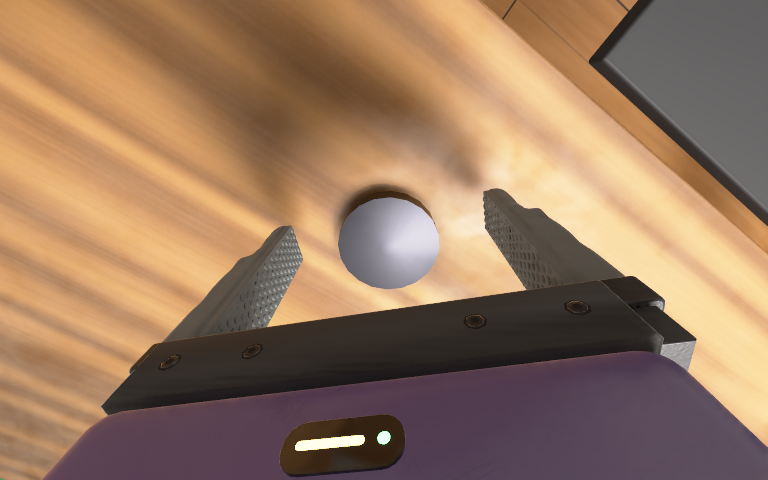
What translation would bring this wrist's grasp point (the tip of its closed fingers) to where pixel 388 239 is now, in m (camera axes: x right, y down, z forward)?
(0.001, 0.007, 0.020)

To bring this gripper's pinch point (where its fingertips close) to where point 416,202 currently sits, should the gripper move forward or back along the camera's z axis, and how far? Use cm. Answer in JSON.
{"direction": "forward", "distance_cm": 2.0}

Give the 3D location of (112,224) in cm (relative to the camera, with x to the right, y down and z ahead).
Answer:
(-19.4, -1.1, 22.5)

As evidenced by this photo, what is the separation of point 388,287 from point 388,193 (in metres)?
0.067

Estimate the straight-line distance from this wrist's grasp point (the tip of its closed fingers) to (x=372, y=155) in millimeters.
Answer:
50

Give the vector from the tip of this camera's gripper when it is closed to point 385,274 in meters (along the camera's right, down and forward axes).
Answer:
(-0.001, 0.031, 0.033)

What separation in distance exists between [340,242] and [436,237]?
6.4 cm

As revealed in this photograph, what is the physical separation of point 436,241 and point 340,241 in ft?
0.209

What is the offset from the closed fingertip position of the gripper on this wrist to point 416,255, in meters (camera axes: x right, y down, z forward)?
(0.019, 0.018, 0.026)

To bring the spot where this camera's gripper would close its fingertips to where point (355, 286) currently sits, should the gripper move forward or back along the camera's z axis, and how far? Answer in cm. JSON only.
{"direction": "forward", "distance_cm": 5.7}

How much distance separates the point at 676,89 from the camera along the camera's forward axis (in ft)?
0.555

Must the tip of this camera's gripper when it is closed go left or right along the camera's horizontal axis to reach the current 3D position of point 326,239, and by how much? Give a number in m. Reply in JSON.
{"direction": "left", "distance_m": 0.044}

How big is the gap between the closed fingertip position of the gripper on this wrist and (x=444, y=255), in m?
0.064

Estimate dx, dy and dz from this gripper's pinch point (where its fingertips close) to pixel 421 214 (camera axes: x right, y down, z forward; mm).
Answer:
(21, -9, 15)

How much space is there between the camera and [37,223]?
8.90 inches

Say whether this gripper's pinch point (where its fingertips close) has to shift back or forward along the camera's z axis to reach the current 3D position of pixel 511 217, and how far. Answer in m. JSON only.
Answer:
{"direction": "back", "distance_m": 0.049}

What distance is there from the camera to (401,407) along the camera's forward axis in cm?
5.1

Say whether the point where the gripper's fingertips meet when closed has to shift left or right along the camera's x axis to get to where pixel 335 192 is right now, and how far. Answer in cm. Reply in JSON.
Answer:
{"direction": "left", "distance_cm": 3.5}

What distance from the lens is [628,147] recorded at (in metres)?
0.196

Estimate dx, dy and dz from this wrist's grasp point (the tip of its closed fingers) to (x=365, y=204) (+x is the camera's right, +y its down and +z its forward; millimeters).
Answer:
(-14, -15, 14)
